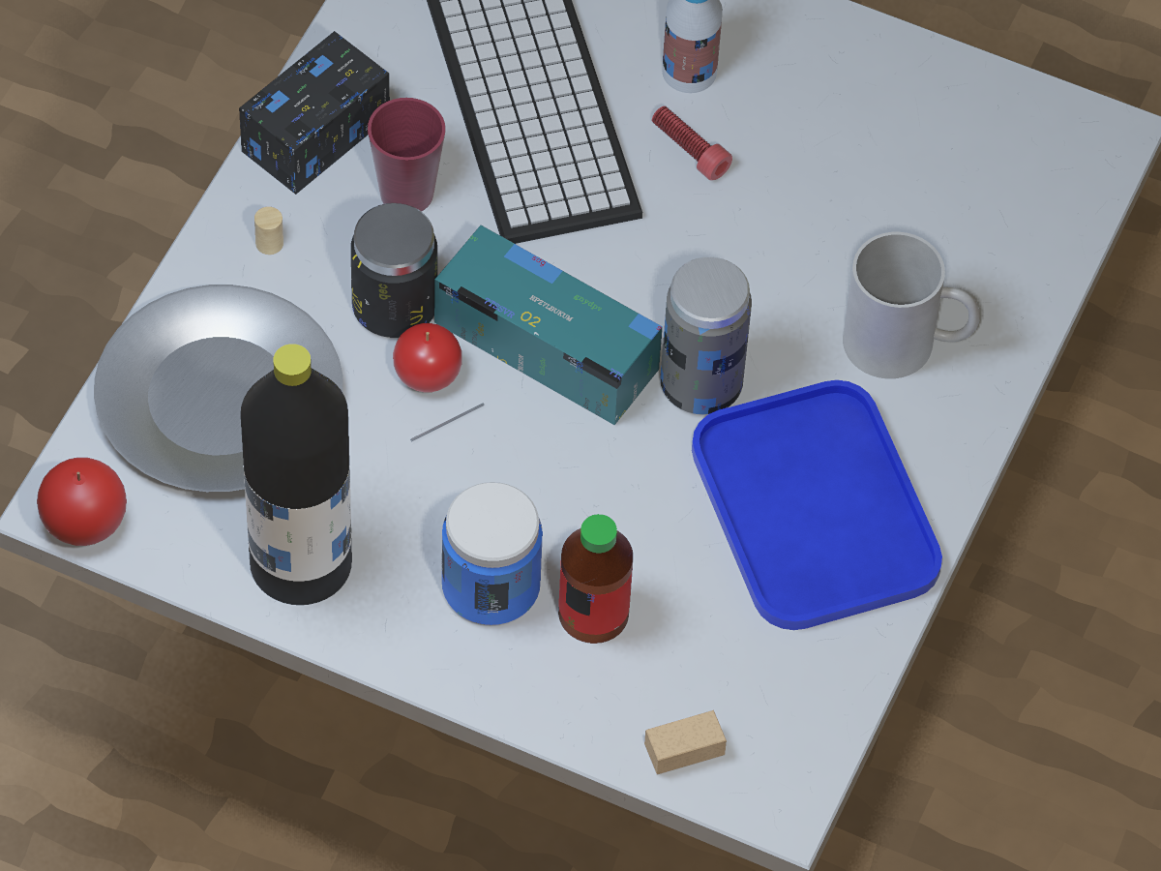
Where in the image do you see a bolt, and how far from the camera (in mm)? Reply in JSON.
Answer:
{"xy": [694, 144], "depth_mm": 4045}

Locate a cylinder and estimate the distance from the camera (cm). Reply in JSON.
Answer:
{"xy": [269, 230], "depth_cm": 395.9}

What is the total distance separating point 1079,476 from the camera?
4701 millimetres

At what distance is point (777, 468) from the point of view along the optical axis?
3879mm

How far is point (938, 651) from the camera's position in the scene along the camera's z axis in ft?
15.02

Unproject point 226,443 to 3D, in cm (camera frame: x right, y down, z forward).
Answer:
(-30.8, 0.7, 387.5)

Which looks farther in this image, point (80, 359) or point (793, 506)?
point (80, 359)

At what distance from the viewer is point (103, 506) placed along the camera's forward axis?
3.77m

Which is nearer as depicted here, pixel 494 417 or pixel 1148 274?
pixel 494 417

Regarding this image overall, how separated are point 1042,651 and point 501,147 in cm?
91.0

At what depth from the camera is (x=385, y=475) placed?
386.7 cm

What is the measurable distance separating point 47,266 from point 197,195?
186 millimetres

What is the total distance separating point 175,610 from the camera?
3798mm

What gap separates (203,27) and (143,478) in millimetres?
1239

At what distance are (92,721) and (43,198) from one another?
0.66 meters

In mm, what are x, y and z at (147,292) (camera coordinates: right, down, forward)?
(-386, -127, 3964)

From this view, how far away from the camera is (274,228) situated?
395.9cm

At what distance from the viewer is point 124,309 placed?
15.685 feet

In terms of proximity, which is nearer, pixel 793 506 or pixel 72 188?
pixel 793 506
